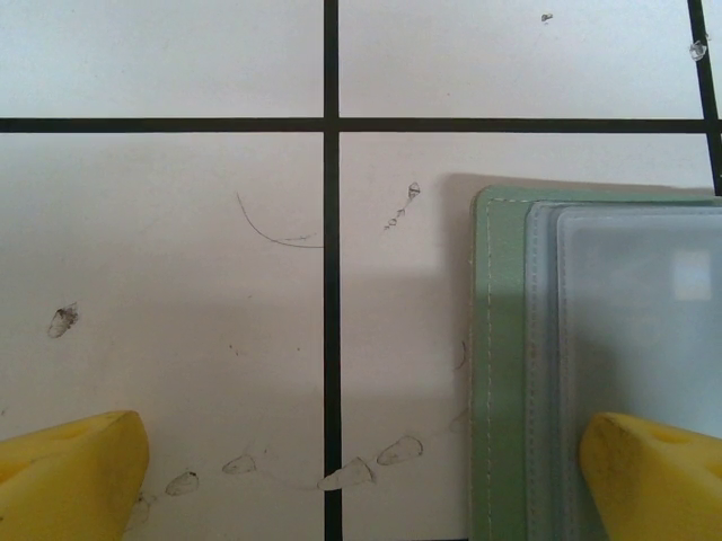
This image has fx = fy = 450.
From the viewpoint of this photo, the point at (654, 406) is 0.096 m away.
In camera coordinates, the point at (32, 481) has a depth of 0.064 m.
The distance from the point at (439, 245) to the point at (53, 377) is 0.095 m.
